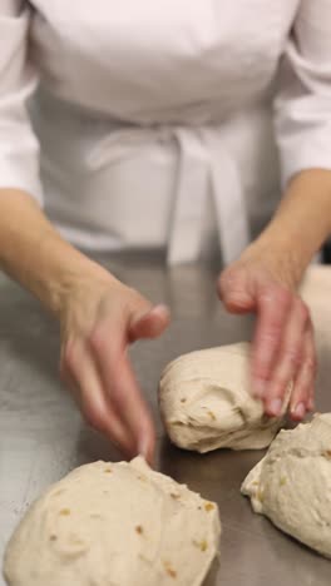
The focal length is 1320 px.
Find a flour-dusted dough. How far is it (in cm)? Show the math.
Position in the image: (213, 402)
Opposite edges: (168, 364), (267, 445)
Apparent size = sqrt((267 - 168)^2 + (445 - 364)^2) = 128 px
Physical size ≈ 14.0 cm
Depth = focal length * physical size / apparent size = 1320 * 14.0 / 128 = 144.4 cm
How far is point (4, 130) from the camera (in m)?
1.757
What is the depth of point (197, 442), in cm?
145.8
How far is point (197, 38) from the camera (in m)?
1.691
